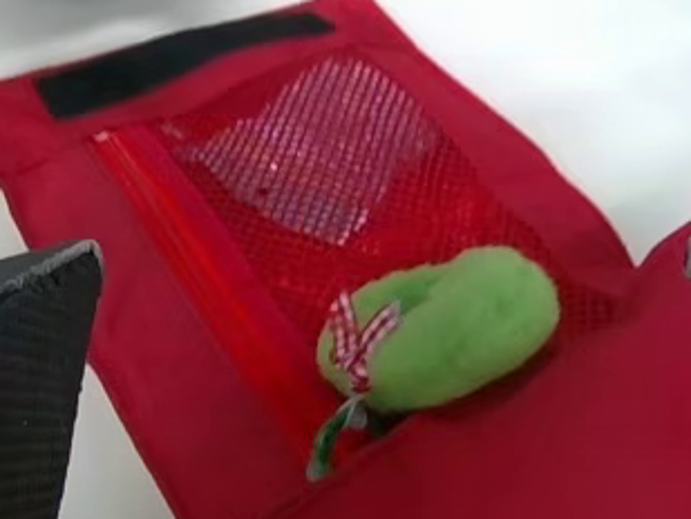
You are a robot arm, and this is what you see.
Right or left: which direction should I push the green felt ball to close its gap with the photo's centre line? Answer: left
In this photo, which way should my eyes move to go from the red zip seen at <262, 361> to the green felt ball, left or right? Answer: right
